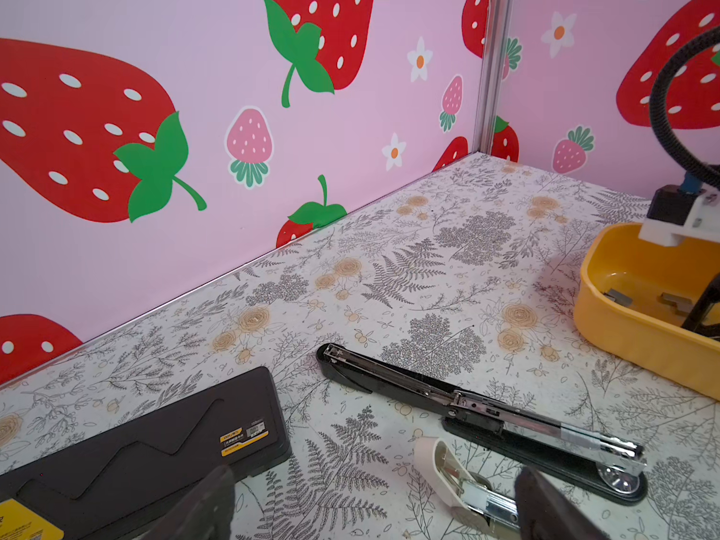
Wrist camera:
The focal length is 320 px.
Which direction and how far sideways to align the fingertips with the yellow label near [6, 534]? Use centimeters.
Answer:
Left: 27.0cm.
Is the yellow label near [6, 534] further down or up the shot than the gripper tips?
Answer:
Down.
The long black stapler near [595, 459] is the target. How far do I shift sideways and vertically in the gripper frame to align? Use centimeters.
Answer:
Right: 16.6cm, then down: 12.0cm.
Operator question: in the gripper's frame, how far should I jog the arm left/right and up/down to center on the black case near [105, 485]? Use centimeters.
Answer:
Left: 21.4cm, then down: 15.0cm.
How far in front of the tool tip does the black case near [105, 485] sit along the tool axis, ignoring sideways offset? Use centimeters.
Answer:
10.7cm.
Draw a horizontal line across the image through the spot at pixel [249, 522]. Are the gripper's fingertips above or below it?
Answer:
Above.
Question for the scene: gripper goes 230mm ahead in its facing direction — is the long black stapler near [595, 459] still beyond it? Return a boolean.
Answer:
False
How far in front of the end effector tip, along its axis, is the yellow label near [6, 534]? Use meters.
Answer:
0.078m.
